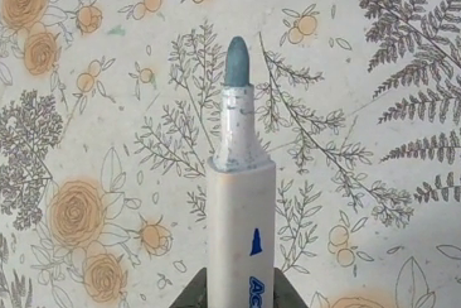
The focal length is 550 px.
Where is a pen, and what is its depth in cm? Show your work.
Location: (239, 172)
Edge pixels: (208, 273), (272, 273)
Size in the image = 272 - 208 = 64 px
Actual size ≈ 1.1 cm
Distance from the camera = focal length · actual size / size in the image = 550 · 1.1 / 64 = 9.5 cm
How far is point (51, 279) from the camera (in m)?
0.32
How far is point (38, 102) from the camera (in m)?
0.33
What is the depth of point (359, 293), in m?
0.25
